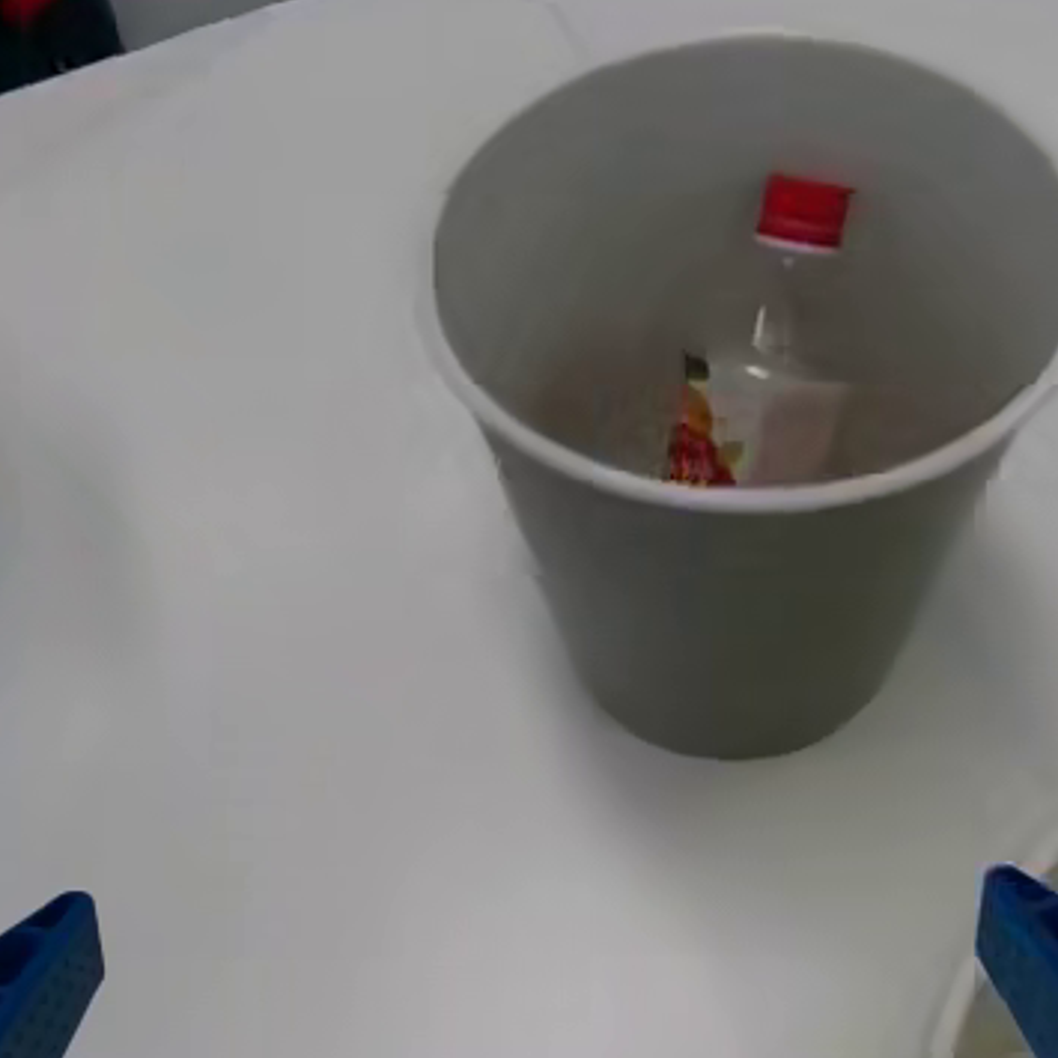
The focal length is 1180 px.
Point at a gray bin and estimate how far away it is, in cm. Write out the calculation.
Pixel: (728, 636)
Opposite edges: (445, 199), (971, 511)
Size in pixels = √((971 - 445)² + (511 - 199)²) = 612 px
True size ≈ 19.2 cm
Depth = focal length · true size / size in pixels = 1180 · 19.2 / 612 = 37.0 cm
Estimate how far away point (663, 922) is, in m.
0.478
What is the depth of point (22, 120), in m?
0.803
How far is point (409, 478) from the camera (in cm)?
61.1
